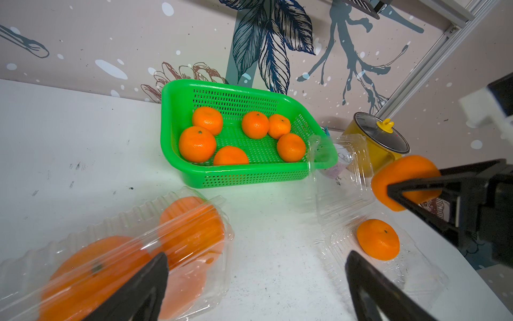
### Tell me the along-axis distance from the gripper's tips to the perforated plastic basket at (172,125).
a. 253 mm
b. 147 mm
a.

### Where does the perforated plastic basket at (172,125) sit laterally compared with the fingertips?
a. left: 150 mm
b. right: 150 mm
a.

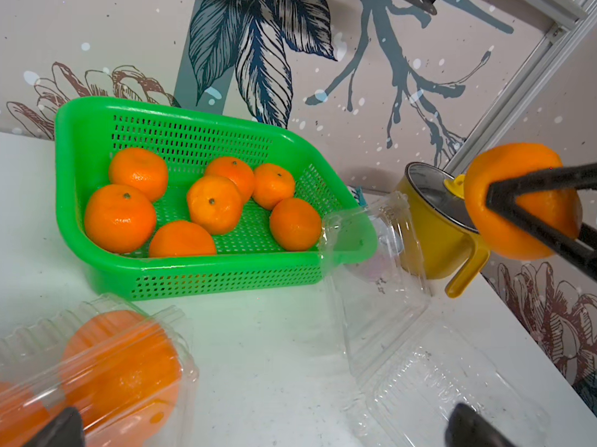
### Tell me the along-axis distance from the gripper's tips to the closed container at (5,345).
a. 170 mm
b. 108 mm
a.

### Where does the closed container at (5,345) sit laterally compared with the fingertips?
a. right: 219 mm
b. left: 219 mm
b.

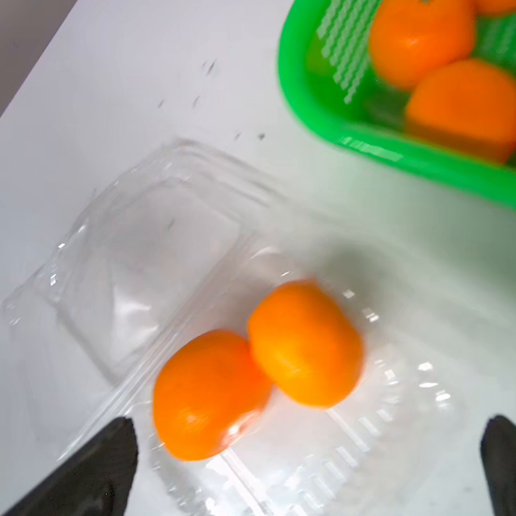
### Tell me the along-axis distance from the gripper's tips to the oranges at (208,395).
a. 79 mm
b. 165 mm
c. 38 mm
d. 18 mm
a.

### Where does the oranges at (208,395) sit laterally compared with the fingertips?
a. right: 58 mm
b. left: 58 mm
b.

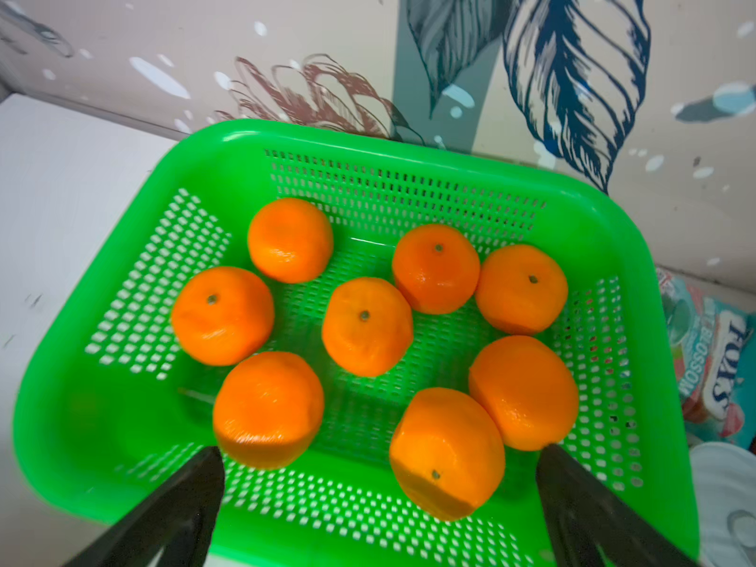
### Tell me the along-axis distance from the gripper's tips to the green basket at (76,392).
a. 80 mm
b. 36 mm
a.

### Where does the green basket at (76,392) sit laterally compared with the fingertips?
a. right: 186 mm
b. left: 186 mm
b.

